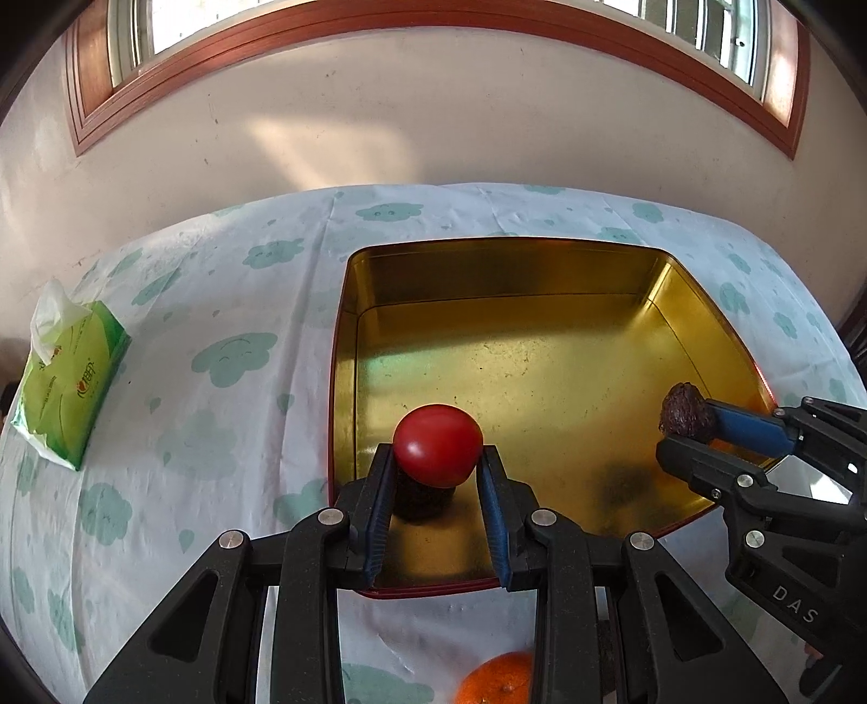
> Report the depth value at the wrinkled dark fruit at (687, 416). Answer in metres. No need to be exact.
0.11 metres.
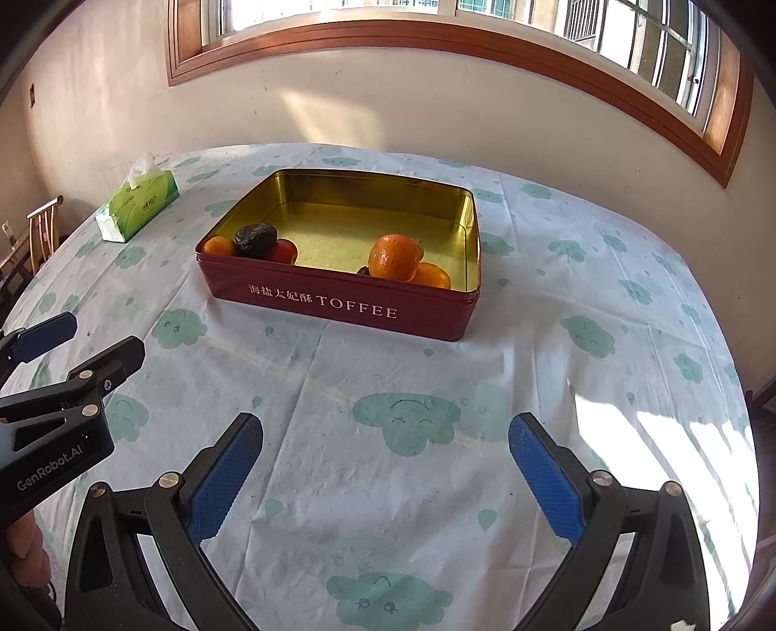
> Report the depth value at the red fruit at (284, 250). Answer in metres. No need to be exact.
0.25 metres.
